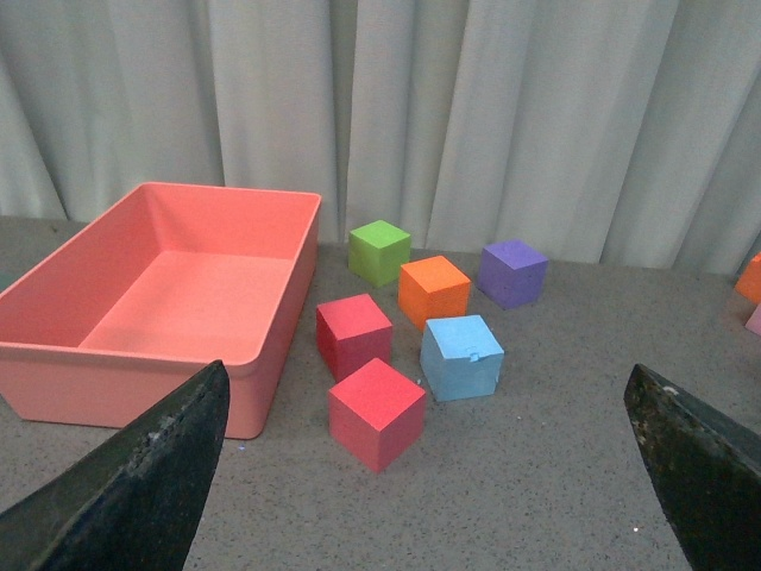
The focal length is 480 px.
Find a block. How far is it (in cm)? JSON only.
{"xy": [376, 407], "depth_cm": 37.9}
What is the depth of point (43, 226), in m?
0.737
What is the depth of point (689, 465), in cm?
8.1
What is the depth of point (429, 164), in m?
0.676
